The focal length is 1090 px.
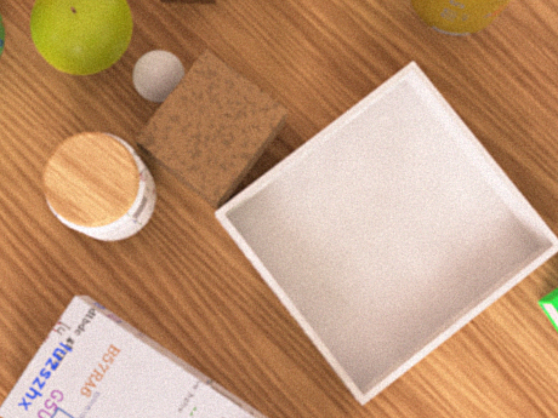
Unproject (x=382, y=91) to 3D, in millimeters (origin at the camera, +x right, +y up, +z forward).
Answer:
(74, 84, 779)

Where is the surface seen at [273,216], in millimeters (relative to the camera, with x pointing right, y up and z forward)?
(-4, -5, 803)

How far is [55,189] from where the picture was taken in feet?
2.25

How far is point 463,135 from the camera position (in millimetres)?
781

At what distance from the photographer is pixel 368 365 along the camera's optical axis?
2.613 ft

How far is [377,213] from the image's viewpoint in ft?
2.64

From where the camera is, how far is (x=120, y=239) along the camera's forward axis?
0.79 meters

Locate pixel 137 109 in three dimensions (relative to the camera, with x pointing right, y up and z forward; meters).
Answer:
(-0.106, 0.075, 0.809)

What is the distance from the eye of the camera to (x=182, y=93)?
0.75 metres

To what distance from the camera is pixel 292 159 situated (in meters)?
0.77

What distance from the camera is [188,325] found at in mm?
797

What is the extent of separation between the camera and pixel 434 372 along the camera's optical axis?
2.627ft
